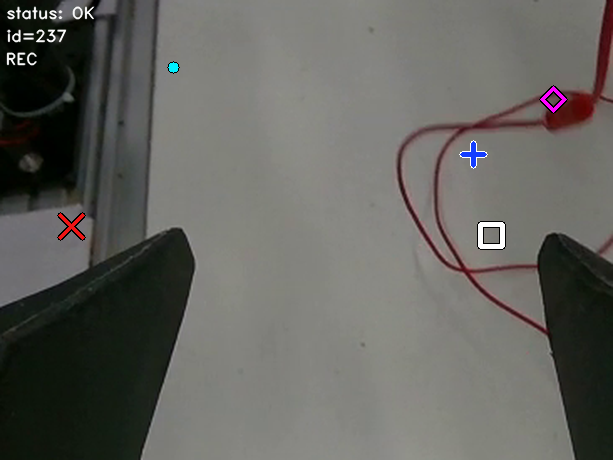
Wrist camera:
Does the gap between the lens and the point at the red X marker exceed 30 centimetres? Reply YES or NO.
YES.
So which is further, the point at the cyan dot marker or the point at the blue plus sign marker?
point at the cyan dot marker
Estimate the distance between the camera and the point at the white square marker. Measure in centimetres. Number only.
49.4
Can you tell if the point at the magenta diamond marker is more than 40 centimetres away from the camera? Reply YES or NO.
YES.
